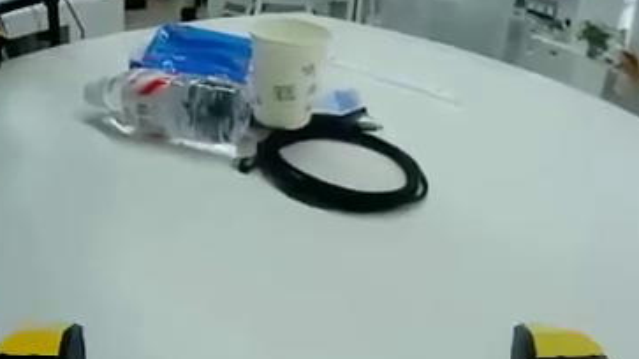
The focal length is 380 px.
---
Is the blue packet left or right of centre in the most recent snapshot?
Left
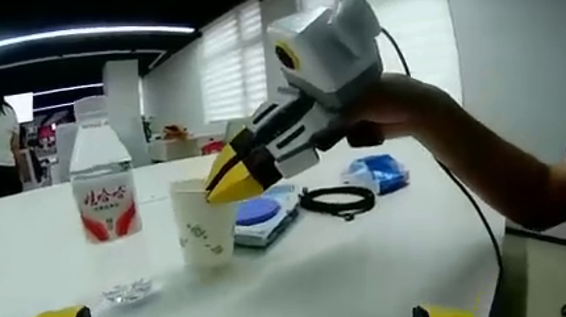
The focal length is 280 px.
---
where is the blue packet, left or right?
Right
